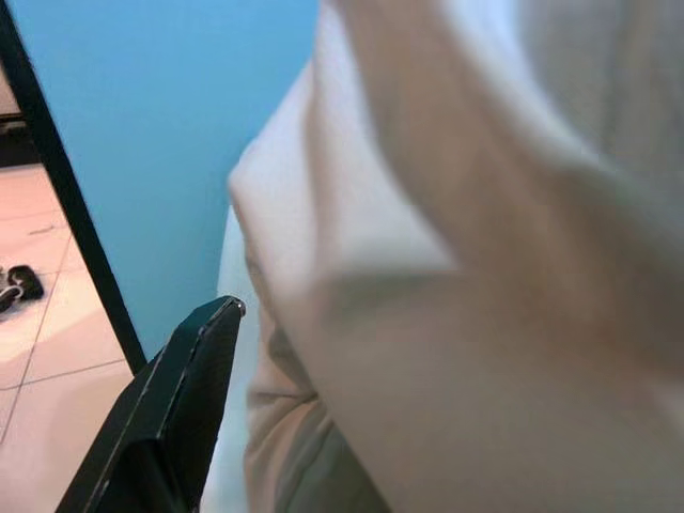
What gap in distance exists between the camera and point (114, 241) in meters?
0.532

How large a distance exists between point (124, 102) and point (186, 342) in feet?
1.500

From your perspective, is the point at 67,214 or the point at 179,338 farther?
the point at 67,214

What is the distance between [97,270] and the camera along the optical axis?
0.550 metres

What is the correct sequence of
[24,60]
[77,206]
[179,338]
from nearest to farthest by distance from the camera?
1. [179,338]
2. [24,60]
3. [77,206]

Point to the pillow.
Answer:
[481, 267]

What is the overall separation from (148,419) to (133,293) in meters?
0.564

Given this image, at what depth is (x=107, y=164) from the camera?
48.4 centimetres

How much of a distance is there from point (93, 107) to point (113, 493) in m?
0.484

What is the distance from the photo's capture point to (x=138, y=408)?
0.072 m

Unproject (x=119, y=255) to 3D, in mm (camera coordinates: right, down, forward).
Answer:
(-281, 5, 543)

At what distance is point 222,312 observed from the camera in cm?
9.8

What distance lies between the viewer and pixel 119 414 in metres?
0.073

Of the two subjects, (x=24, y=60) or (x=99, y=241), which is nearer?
(x=24, y=60)

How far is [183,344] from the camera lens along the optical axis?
0.084 meters

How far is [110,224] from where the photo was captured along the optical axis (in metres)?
0.519

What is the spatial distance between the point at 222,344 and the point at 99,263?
527 mm

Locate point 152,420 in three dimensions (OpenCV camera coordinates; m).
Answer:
(-0.031, 0.027, 0.069)
